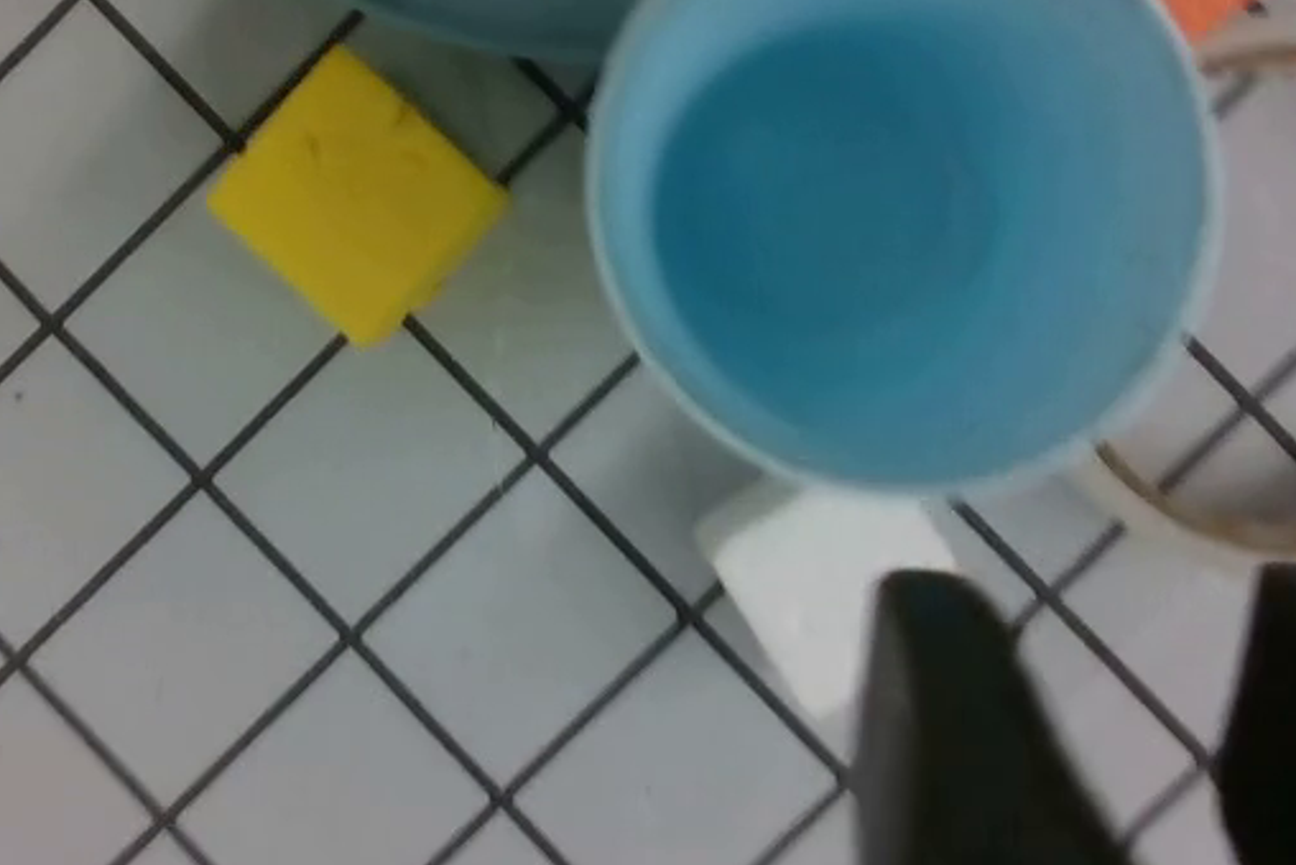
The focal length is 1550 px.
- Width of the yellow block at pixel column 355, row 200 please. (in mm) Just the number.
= 41
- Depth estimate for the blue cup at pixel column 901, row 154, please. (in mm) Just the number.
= 278
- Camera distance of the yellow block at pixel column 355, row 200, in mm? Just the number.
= 267
